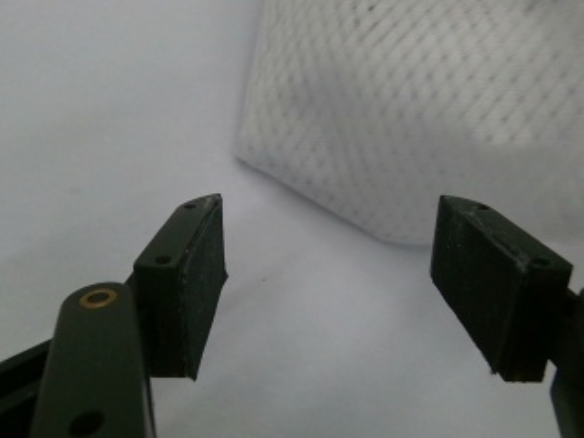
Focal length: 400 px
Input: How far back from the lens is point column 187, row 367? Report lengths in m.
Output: Close to 0.076 meters.
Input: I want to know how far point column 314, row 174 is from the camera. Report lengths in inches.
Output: Its depth is about 6.6 inches.
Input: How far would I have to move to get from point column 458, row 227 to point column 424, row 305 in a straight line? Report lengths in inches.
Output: 3.5 inches
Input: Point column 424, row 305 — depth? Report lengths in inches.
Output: Its depth is about 6.7 inches.
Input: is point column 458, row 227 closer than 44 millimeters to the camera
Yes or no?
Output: No
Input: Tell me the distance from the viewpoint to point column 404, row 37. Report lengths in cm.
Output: 14.7 centimeters.
